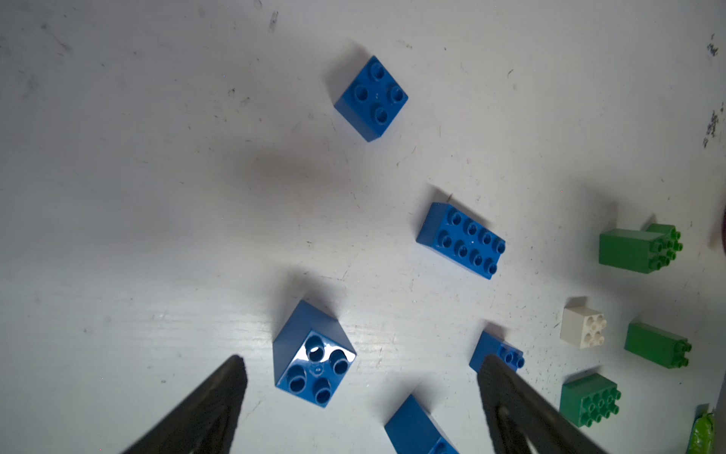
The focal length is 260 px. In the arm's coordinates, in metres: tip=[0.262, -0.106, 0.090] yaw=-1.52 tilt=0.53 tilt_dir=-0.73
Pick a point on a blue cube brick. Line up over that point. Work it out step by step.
Blue cube brick: pixel (314, 353)
Where the gripper would land: (315, 291)
Offset right in the image: about -0.009 m
Offset up in the image: about -0.018 m
Image right, in the arm's axes = (cos(yaw), sin(yaw)) = (cos(-1.52), sin(-1.52)) = (0.051, -0.999)
Image up, in the arm's axes = (-sin(yaw), cos(yaw)) = (0.999, 0.051)
Move = offset right * image right + offset up * image up = -0.009 * (0.051, -0.999) + (-0.018) * (0.999, 0.051) = (-0.018, 0.008) m
New position = tip + move = (0.262, -0.106) + (-0.018, 0.008) = (0.244, -0.098) m
Distance to move = sqrt((-0.018)^2 + 0.008^2) = 0.01970 m
Lined up to begin with (within 0.02 m)? 0.01970 < 0.02, so yes
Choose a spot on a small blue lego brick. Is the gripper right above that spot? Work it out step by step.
Small blue lego brick: pixel (371, 101)
Where the gripper would land: (315, 291)
Offset right in the image: about 0.032 m
Offset up in the image: about 0.110 m
Image right, in the arm's axes = (cos(yaw), sin(yaw)) = (cos(-1.52), sin(-1.52)) = (0.051, -0.999)
Image up, in the arm's axes = (-sin(yaw), cos(yaw)) = (0.999, 0.051)
Move = offset right * image right + offset up * image up = 0.032 * (0.051, -0.999) + 0.110 * (0.999, 0.051) = (0.112, -0.026) m
New position = tip + move = (0.262, -0.106) + (0.112, -0.026) = (0.374, -0.132) m
Distance to move = sqrt(0.112^2 + (-0.026)^2) = 0.115 m
Lined up (within 0.02 m)? 0.115 >= 0.02, so no
